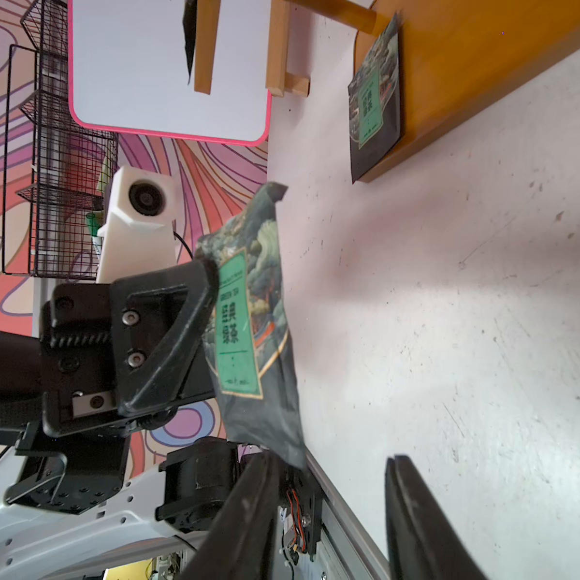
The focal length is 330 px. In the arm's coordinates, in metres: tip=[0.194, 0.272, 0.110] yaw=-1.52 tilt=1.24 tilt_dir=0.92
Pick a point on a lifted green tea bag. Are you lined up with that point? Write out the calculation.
Lifted green tea bag: pixel (249, 321)
Going straight down, the gripper lands at: (555, 442)
Offset right in the picture ~ -0.028 m
Offset up in the picture ~ 0.043 m
Picture right, in the arm's axes = (cos(yaw), sin(yaw)) = (cos(-1.52), sin(-1.52)) = (0.051, -0.999)
Picture up, in the arm's axes = (-sin(yaw), cos(yaw)) = (0.999, 0.051)
Move = offset right * picture right + offset up * picture up = -0.028 * (0.051, -0.999) + 0.043 * (0.999, 0.051) = (0.042, 0.030) m
Target = tip + move = (0.194, 0.272) + (0.042, 0.030) = (0.236, 0.302) m
Length of the move = sqrt(0.042**2 + 0.030**2) = 0.052 m
Lined up (within 0.02 m)? 0.052 >= 0.02, so no
